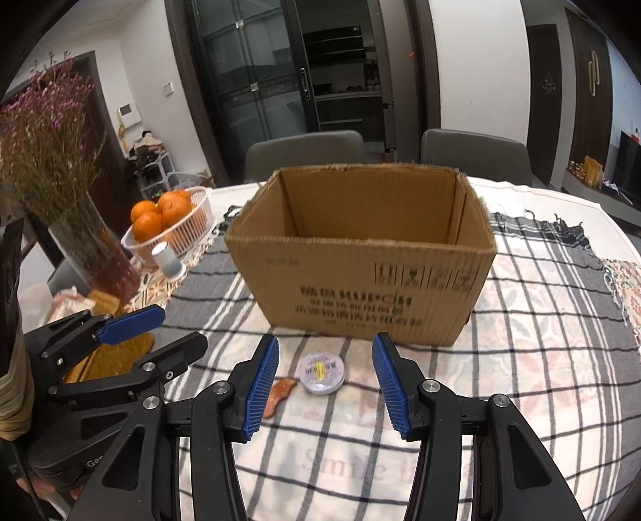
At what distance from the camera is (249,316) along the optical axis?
13.17 inches

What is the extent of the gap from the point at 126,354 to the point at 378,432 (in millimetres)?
351

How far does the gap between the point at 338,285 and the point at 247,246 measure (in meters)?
0.086

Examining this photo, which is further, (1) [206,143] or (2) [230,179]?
(2) [230,179]

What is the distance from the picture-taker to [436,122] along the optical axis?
1.076 metres

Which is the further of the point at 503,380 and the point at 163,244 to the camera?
the point at 163,244

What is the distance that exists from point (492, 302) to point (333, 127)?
3371 millimetres

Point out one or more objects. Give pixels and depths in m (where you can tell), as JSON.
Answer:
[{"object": "checked cloth", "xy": [521, 320], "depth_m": 0.249}, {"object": "open cardboard box", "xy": [360, 260], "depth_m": 0.186}, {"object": "small white cylinder", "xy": [166, 260], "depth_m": 0.396}, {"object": "round clear container", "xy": [321, 372]}]

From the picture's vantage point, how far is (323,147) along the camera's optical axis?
62.4 centimetres

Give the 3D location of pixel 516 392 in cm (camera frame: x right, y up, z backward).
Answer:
(21.5, -13.0, -19.1)

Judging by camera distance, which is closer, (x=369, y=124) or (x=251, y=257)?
(x=251, y=257)

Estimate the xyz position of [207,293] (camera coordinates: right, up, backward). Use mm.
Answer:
(-197, -28, -382)

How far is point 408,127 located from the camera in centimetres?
132.5

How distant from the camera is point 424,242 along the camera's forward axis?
0.325m

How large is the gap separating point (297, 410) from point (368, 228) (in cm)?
24.8

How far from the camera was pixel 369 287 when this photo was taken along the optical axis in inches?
8.11

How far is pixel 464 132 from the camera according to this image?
0.544 m

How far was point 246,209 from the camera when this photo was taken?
0.242 metres
